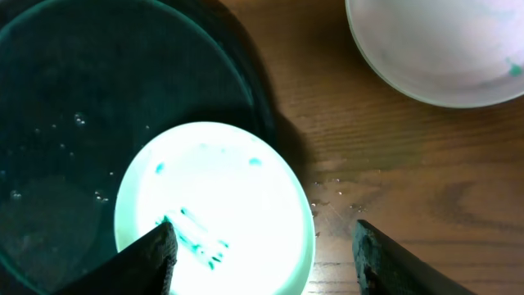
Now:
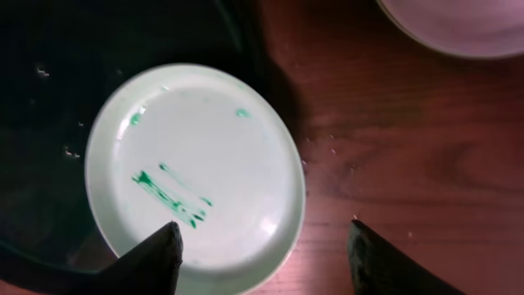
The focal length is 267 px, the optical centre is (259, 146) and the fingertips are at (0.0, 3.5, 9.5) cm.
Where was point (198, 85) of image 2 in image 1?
[216, 139]
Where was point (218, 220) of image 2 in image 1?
[234, 261]
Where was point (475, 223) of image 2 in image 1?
[485, 261]
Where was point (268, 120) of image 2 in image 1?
[278, 167]
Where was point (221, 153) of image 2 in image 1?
[236, 198]
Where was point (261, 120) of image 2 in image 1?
[272, 167]
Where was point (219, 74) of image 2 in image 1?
[235, 129]
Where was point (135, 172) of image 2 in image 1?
[158, 216]
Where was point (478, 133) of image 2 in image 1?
[475, 173]
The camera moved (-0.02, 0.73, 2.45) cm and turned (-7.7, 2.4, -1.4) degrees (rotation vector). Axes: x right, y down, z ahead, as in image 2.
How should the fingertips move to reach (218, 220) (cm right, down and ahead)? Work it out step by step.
Same point in image 1: (234, 261)
Lens distortion: small
With the camera's turn undone = (234, 261) rotated by (7.7, -2.4, 1.4) degrees = (222, 220)
Parallax in x = 222 − 218 = 4 px, too small to triangulate
Depth ≈ 22.1 cm
Right of the camera = (x − centre x) × depth ÷ focal length = (218 − 259) × 22.1 ÷ 267 = -3.4 cm
Down from the camera = (y − centre y) × depth ÷ focal length = (220 − 146) × 22.1 ÷ 267 = 6.1 cm
Offset = (right, down, depth) − fingertips = (-3.4, 6.1, 22.1) − (0.0, 3.5, 9.5) = (-3.4, 2.6, 12.6) cm
Would the fingertips close on that exact spot? no
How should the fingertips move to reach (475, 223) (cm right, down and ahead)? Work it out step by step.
Same point in image 1: (485, 261)
Lens distortion: small
With the camera's turn undone = (485, 261) rotated by (7.7, -2.4, 1.4) degrees = (454, 222)
Parallax in x = 454 − 475 = -21 px
Pixels from centre = 454 − 259 = 195 px
Depth = (focal length × move right − pixels from centre × move ahead) ÷ parallax = (267 × (-0.02) − 195 × 2.45) ÷ (-21) = (-5.34 − 477.75) ÷ (-21) = -483.09 ÷ (-21) = 23.0 cm
Right of the camera ≈ 18.9 cm
Down from the camera ≈ 6.7 cm
Offset = (right, down, depth) − fingertips = (18.9, 6.7, 23.0) − (0.0, 3.5, 9.5) = (18.9, 3.2, 13.5) cm
Would the fingertips close on that exact spot? no
